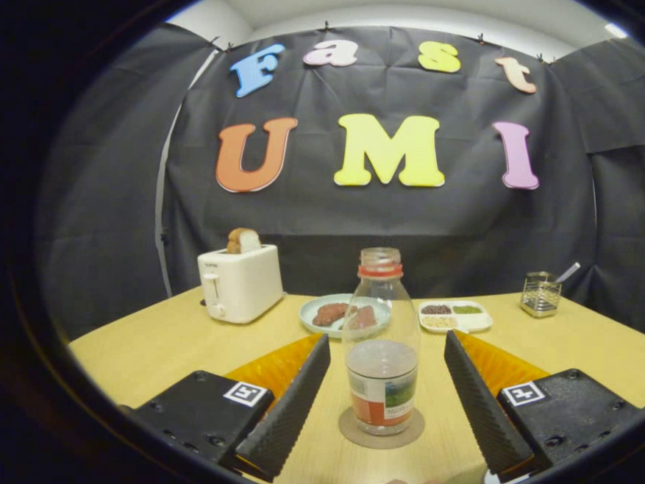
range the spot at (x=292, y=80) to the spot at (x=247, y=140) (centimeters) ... 34.0
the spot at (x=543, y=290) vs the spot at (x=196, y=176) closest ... spot at (x=543, y=290)
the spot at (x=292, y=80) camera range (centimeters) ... 75.7
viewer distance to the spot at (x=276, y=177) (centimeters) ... 75.4
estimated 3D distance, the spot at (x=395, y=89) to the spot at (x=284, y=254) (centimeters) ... 76.8
